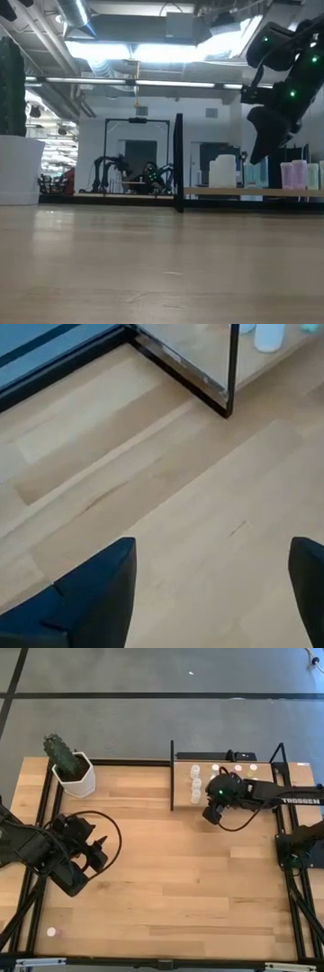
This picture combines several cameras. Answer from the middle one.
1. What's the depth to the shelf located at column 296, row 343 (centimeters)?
46.2 centimeters
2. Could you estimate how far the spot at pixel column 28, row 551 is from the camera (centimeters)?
39.1 centimeters
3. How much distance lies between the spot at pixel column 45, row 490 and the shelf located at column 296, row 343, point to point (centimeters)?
35.0 centimeters
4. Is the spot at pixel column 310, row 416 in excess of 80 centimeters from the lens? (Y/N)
N
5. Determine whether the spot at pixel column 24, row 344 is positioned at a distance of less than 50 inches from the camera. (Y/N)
N
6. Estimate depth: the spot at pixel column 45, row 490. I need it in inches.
16.9 inches
